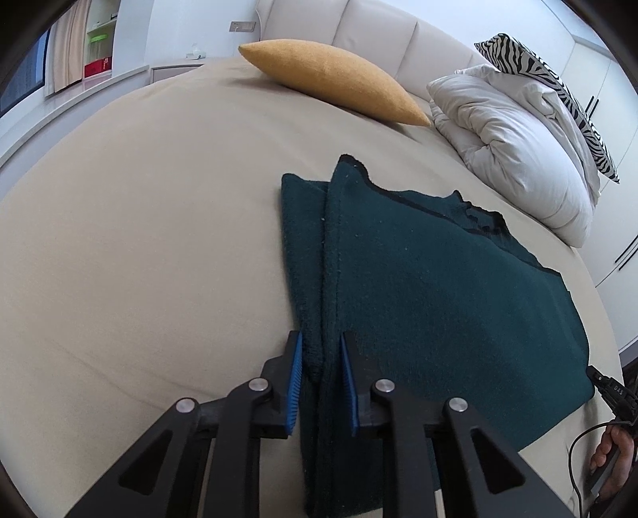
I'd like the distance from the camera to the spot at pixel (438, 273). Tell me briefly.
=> Estimated at 17.0 centimeters.
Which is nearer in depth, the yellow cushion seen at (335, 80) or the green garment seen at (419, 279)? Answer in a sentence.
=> The green garment is the nearer one.
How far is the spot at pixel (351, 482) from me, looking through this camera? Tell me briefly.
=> Around 8.7 centimeters.
